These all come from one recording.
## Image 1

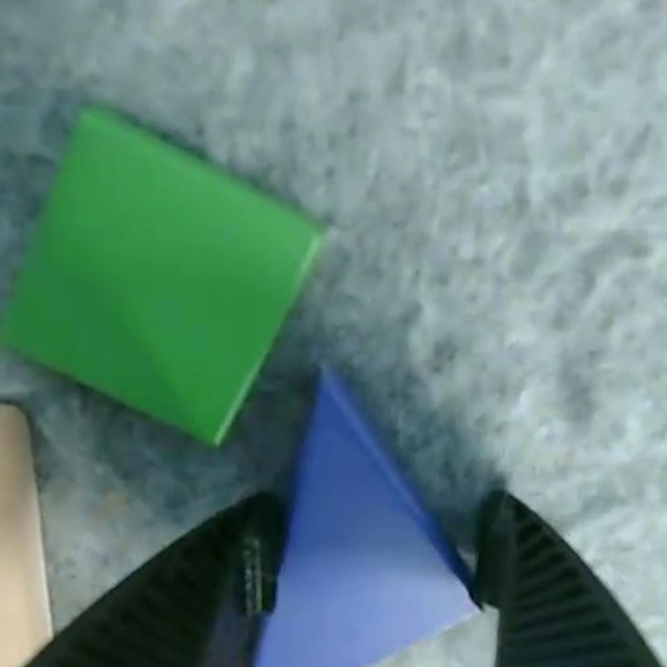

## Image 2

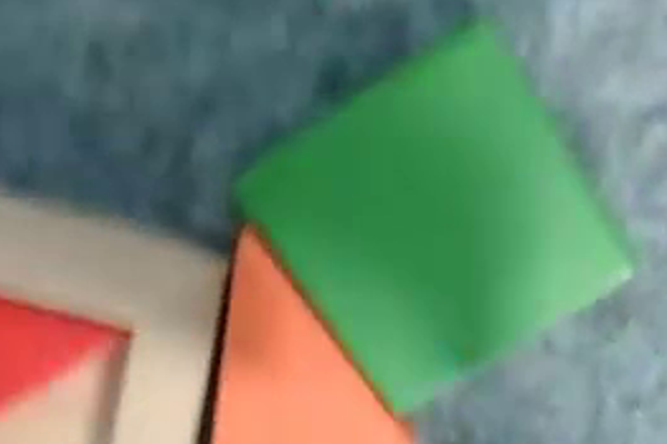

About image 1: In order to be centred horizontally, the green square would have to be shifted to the right.
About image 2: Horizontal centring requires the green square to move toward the left.
